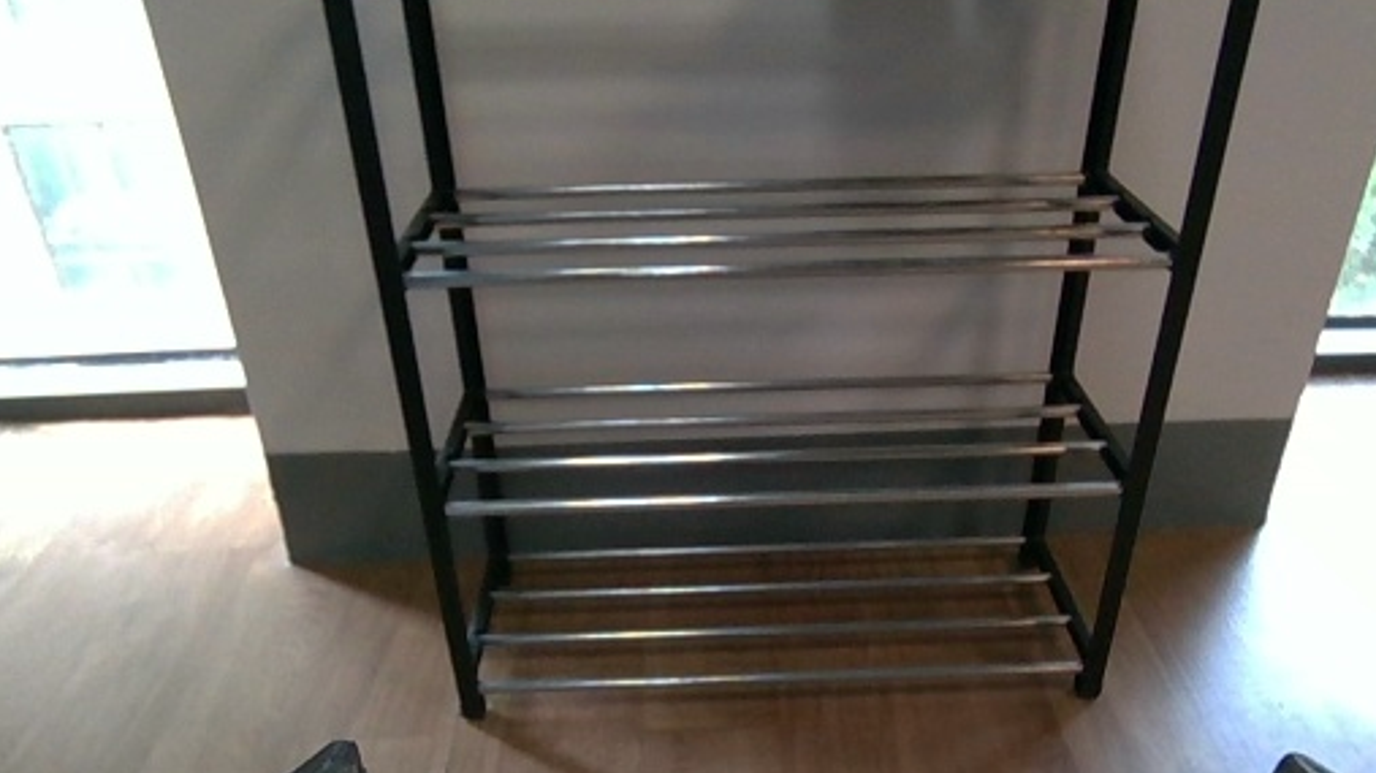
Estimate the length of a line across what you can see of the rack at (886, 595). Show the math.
Real size ≈ 49.1 cm
Edges: (378, 295), (1192, 295)
Size in pixels = 1192 - 378 = 814 px
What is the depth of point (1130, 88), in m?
0.804
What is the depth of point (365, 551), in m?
1.027
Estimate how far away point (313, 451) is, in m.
0.974
